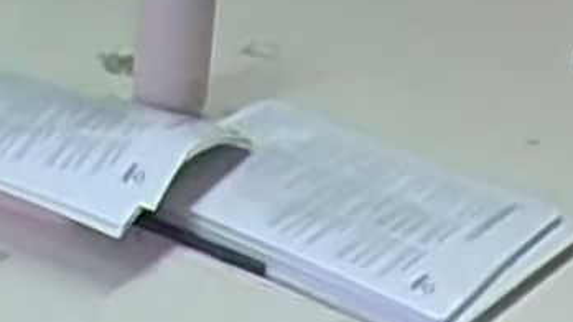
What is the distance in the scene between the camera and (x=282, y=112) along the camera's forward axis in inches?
41.21

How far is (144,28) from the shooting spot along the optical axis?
42.57 inches

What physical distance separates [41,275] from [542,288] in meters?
0.39

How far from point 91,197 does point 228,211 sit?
106mm

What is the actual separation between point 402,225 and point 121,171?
21.7cm

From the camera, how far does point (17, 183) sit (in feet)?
2.91

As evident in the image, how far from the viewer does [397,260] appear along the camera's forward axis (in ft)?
2.94

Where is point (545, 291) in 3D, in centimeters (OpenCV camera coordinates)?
(20.1, 10.2, 97.8)

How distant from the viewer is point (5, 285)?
811 mm

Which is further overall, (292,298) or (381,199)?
(381,199)

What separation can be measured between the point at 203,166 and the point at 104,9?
0.27 meters

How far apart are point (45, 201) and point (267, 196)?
0.570 ft

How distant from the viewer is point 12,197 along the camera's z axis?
0.90 m

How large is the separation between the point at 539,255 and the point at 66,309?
0.39 metres

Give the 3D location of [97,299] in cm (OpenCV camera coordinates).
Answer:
(-12.3, 9.1, 80.3)

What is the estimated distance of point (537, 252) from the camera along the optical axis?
98.6 cm

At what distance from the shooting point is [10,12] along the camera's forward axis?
1248 millimetres

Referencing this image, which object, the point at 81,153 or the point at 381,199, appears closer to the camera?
the point at 81,153

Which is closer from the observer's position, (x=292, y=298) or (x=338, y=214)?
(x=292, y=298)

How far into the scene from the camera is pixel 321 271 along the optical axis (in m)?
0.88

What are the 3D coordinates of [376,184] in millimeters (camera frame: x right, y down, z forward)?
(72, 19, 1002)
